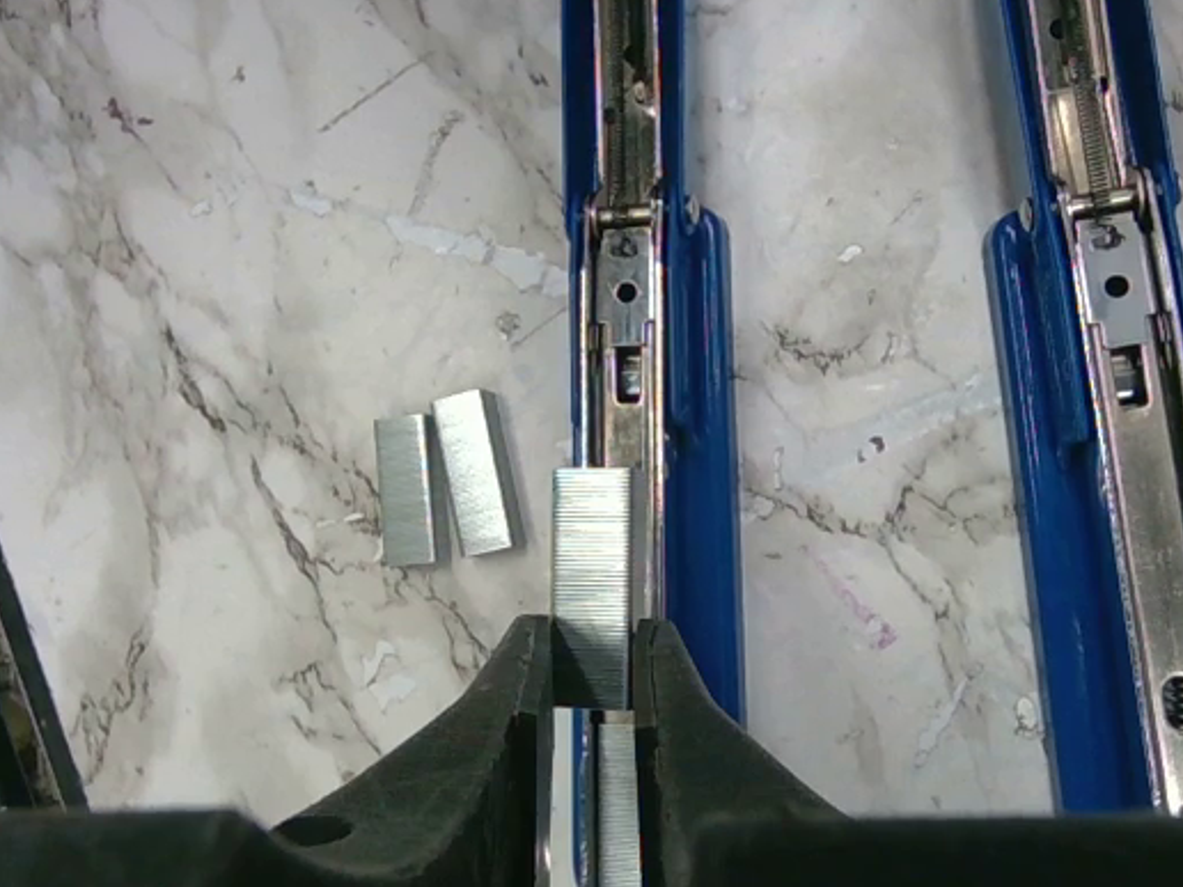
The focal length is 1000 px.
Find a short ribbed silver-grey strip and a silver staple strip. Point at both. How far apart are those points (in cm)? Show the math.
Short ribbed silver-grey strip: pixel (409, 473), depth ≈ 21.8 cm
Silver staple strip: pixel (590, 489), depth ≈ 15.0 cm
Difference across the image ≈ 4.3 cm
Depth difference = 21.8 - 15.0 = 6.8 cm
Distance = sqrt(difference across the image^2 + depth difference^2) = sqrt(4.3^2 + 6.8^2) = 8.0 cm
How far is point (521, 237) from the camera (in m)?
0.221
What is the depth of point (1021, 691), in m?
0.196
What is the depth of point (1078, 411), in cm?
16.9
